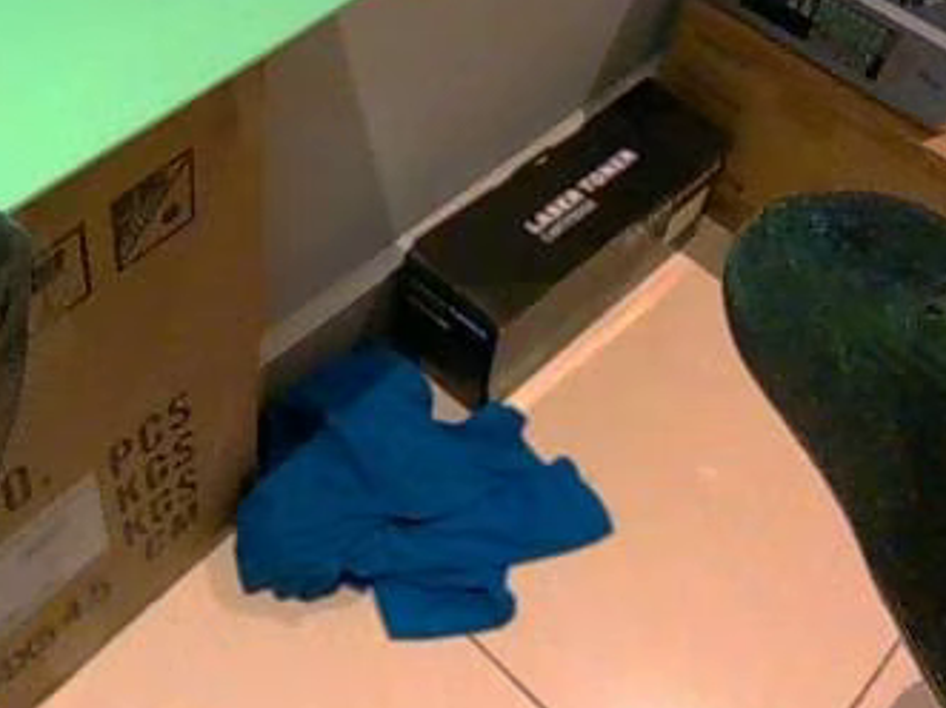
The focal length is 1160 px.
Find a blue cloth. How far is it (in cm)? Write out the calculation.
Position in the image: (415, 492)
Edges: (387, 633), (459, 419)
Size in the image = √((459 - 387)² + (633 - 419)²) = 226 px
Real size ≈ 16.6 cm
Distance = focal length · real size / size in the image = 1160 · 16.6 / 226 = 85.2 cm
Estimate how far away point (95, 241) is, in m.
0.484
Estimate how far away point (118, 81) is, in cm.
33.8
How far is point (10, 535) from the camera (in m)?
0.584
